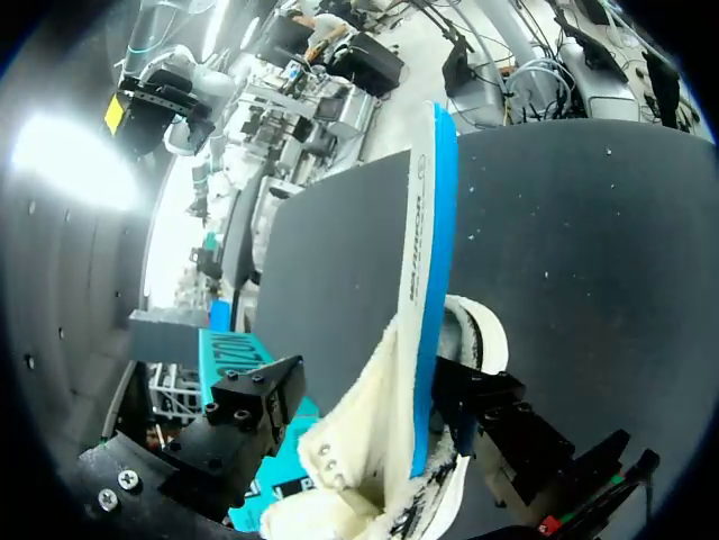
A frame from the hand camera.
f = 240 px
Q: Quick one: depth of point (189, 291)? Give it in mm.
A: 4170 mm
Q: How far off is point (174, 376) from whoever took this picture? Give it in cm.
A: 267.0 cm
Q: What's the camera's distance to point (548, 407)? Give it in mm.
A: 100 mm
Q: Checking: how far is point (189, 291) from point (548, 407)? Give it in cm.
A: 575.8 cm
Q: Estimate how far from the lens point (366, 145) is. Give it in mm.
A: 1697 mm
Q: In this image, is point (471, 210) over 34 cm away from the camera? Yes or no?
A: no
